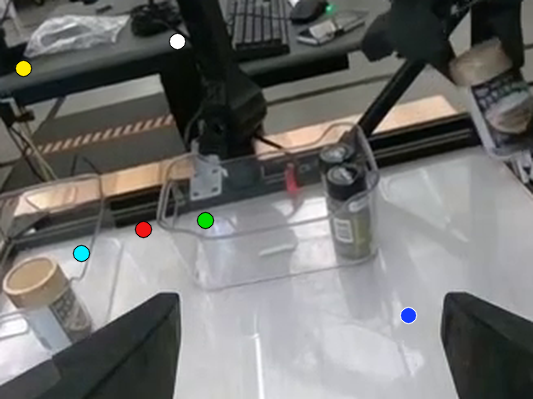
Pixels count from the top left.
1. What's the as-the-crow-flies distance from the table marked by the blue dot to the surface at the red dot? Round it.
roughly 16 in
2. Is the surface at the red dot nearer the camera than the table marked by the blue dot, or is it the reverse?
the table marked by the blue dot
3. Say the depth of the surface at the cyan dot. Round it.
roughly 30 in
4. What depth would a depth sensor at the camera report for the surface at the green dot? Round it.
roughly 30 in
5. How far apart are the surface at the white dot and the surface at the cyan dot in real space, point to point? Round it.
roughly 20 in
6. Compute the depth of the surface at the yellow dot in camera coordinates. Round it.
roughly 44 in
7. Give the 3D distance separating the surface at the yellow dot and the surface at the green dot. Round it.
roughly 25 in
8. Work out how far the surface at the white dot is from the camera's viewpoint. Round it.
roughly 42 in
